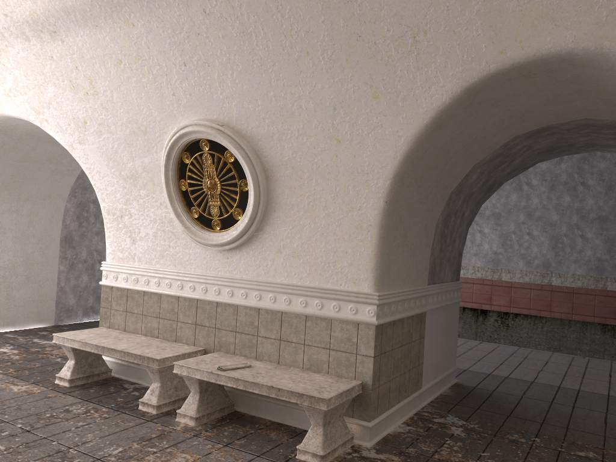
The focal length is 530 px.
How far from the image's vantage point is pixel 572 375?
720cm

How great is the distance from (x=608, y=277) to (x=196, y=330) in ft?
29.0

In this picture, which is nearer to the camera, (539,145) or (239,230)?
(239,230)

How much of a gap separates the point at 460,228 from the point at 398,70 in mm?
2948

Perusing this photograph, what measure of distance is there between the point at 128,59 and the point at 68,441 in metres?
3.23

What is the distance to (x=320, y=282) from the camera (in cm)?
458

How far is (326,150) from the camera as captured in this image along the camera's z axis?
170 inches

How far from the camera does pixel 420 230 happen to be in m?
5.03

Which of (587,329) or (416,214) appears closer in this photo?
(416,214)

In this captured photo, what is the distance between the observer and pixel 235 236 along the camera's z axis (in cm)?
488

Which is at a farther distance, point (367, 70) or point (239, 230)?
point (239, 230)

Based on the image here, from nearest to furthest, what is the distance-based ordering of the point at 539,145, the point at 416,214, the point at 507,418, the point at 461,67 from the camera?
the point at 461,67 → the point at 416,214 → the point at 507,418 → the point at 539,145

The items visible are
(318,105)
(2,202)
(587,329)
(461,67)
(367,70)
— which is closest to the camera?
(461,67)

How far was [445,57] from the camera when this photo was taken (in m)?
3.53

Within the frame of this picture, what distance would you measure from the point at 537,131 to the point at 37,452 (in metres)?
4.96

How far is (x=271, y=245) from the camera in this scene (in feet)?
15.8

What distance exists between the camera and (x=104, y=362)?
5.74m

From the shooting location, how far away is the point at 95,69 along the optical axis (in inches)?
199

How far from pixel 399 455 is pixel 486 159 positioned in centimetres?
289

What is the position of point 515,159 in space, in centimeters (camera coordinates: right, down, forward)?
(226, -78, 581)

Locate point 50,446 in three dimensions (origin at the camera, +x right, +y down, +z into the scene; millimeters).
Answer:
(-1886, 1577, 3913)

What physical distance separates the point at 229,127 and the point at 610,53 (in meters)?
2.92

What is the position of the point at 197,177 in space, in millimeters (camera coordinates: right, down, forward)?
(-1057, -513, 5081)
